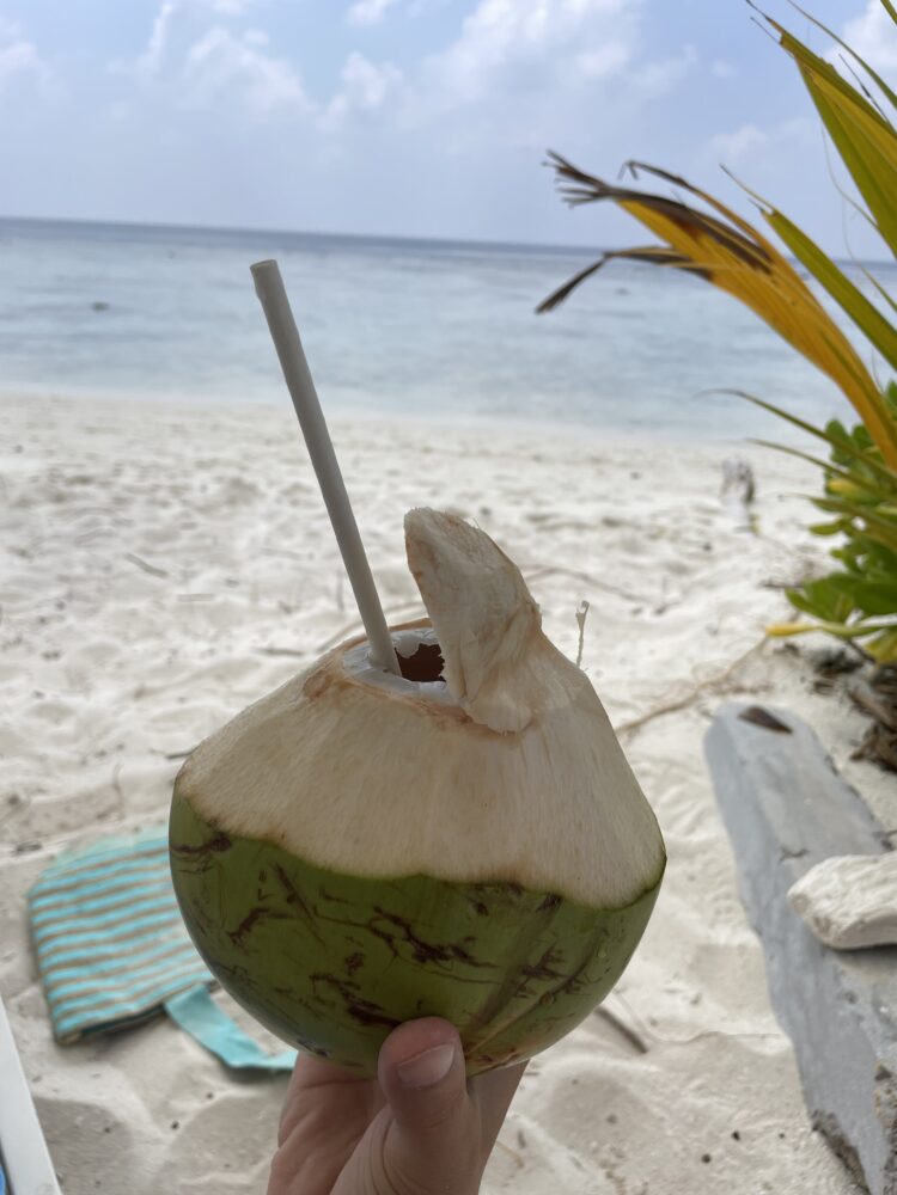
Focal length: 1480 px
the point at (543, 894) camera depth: 0.469m
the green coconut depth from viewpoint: 0.467m
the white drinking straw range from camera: 0.491m
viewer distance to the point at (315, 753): 0.490m
